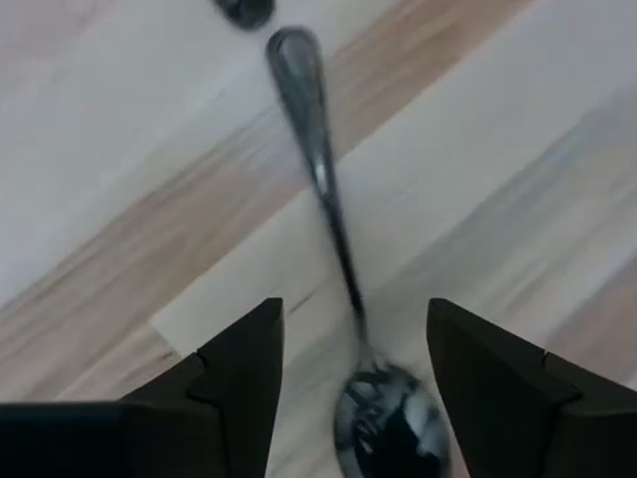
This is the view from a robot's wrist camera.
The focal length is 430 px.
State whether the spoon near (389, 433) appears left or right of the gripper.
right
Please tell me how far I should go up or down in the tool frame to center on the spoon near (389, 433). [mm] Roughly is fine.
down by 58 millimeters
How far does the hand have to reach forward to get level with the spoon near (389, 433)? [mm] Roughly is fine.
22 millimeters
